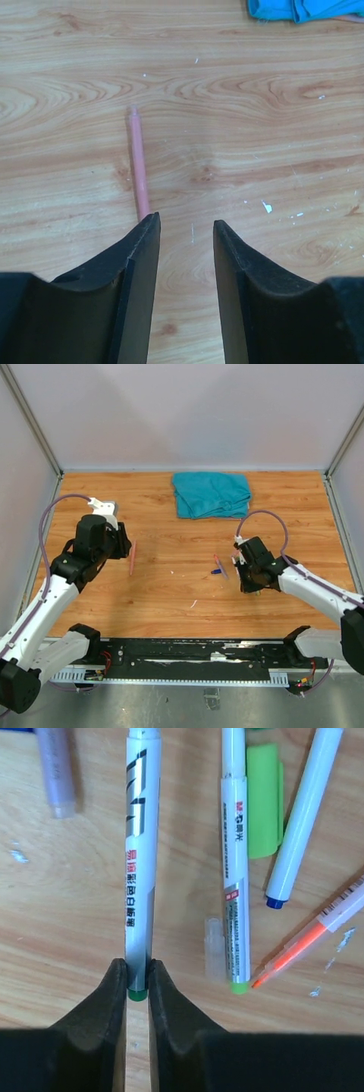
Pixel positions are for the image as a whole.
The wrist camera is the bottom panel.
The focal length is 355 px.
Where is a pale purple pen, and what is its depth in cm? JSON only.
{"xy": [54, 759], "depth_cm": 13.4}
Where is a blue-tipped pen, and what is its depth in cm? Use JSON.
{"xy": [304, 814], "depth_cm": 13.7}
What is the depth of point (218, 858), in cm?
15.5
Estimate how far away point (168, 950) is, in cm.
17.7
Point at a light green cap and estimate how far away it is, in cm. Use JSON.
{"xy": [265, 814], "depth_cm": 13.7}
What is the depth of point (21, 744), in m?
0.142
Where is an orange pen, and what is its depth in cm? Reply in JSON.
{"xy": [363, 895], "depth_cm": 14.8}
